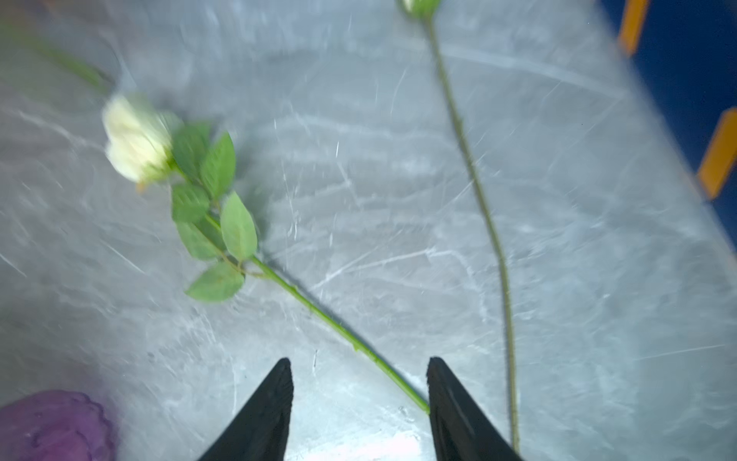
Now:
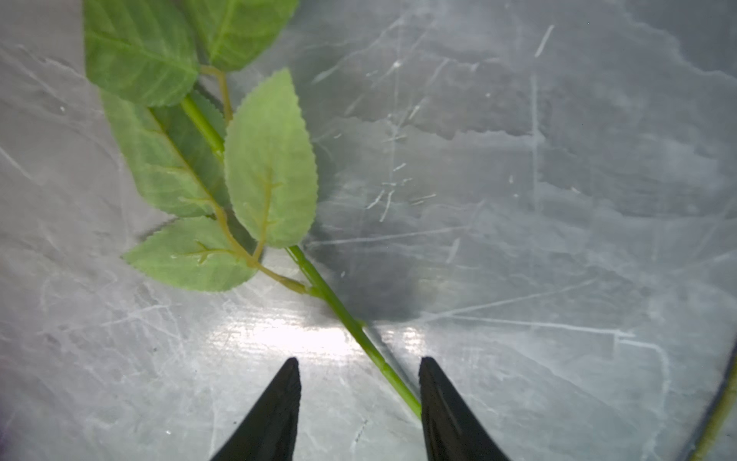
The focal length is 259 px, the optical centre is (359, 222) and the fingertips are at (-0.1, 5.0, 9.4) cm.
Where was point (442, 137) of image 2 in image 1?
[310, 195]
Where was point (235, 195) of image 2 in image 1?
[227, 244]
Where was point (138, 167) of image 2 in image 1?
[190, 246]
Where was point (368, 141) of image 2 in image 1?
[281, 208]
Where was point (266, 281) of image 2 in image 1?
[249, 282]
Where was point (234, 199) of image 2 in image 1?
[227, 246]
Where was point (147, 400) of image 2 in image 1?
[197, 378]
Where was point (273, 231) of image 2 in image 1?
[243, 251]
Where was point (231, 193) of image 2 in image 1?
[226, 244]
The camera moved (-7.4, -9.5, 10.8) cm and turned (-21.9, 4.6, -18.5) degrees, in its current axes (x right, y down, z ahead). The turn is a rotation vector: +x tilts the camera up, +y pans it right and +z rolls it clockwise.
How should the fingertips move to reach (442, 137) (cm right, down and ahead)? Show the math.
Match in image 1: (310, 195)
Lens distortion: small
Without the rotation = (310, 195) rotated by (21.9, -4.6, 18.5) degrees = (310, 64)
Shift in x = 310 - 442 = -132 px
Pixels from centre = 310 - 359 = -49 px
Depth = (focal length * move right - pixels from centre * move ahead) / shift = (259 * (-7.4) - (-49) * 10.8) / (-132) = (-1916.6 - (-529.2)) / (-132) = -1387.4 / (-132) = 10.5 cm
Right of the camera ≈ 3.4 cm
Down from the camera ≈ -3.2 cm
Offset = (right, down, depth) - fingertips = (3.4, -3.2, 10.5) - (-0.1, 5.0, 9.4) = (3.5, -8.2, 1.1) cm
Between the fingers? no
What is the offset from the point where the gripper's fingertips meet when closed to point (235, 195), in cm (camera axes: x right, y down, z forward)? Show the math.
Match in image 1: (227, 244)
Lens distortion: small
Without the rotation = (227, 244) rotated by (21.9, -4.6, 18.5) degrees = (205, 89)
Shift in y = 89 - 195 = -106 px
Pixels from centre = 89 - 222 = -133 px
Depth = (focal length * move down - pixels from centre * move ahead) / shift = (259 * (-9.5) - (-133) * 10.8) / (-106) = (-2460.5 - (-1436.4)) / (-106) = -1024.1 / (-106) = 9.7 cm
Right of the camera = (x - centre x) * depth / focal length = (235 - 359) * 9.7 / 259 = -4.6 cm
Down from the camera = (y - centre y) * depth / focal length = (195 - 222) * 9.7 / 259 = -1.0 cm
Offset = (right, down, depth) - fingertips = (-4.6, -1.0, 9.7) - (-0.1, 5.0, 9.4) = (-4.5, -6.0, 0.3) cm
Between the fingers? no
